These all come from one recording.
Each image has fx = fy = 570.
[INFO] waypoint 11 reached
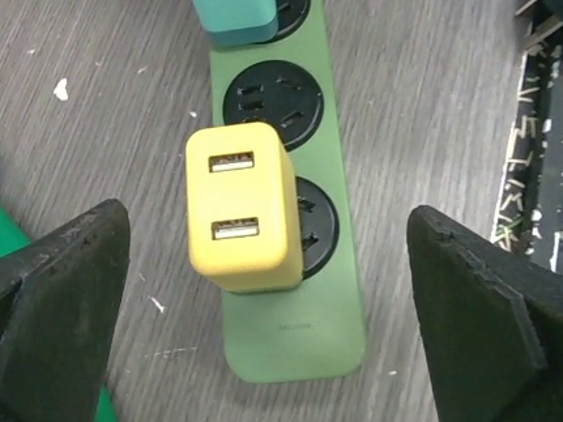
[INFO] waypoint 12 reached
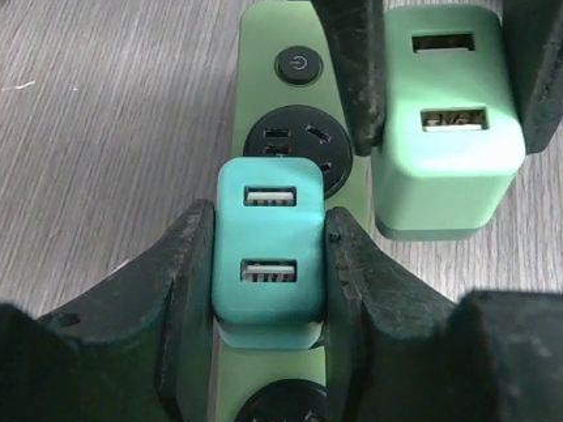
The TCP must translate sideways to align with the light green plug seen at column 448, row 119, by 4 centimeters right.
